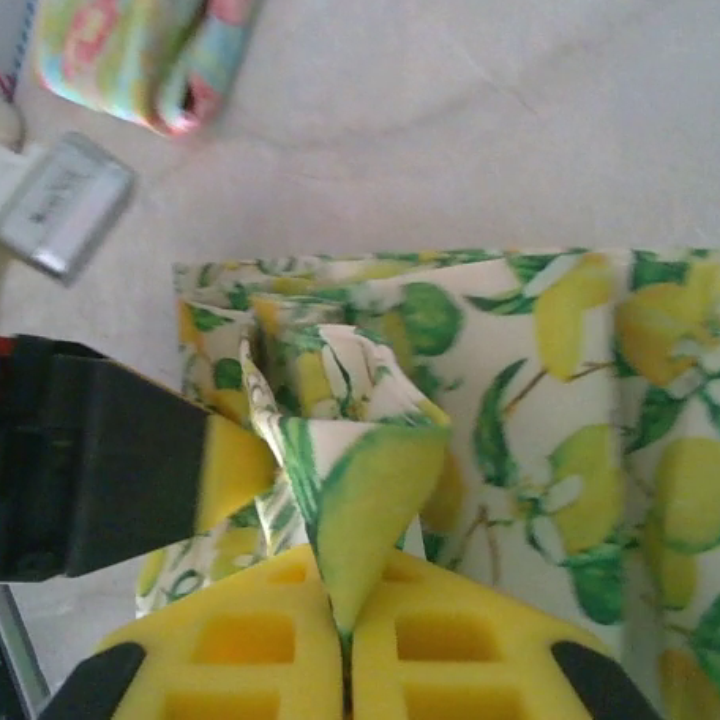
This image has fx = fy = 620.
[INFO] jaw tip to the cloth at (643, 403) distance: 80 millimeters
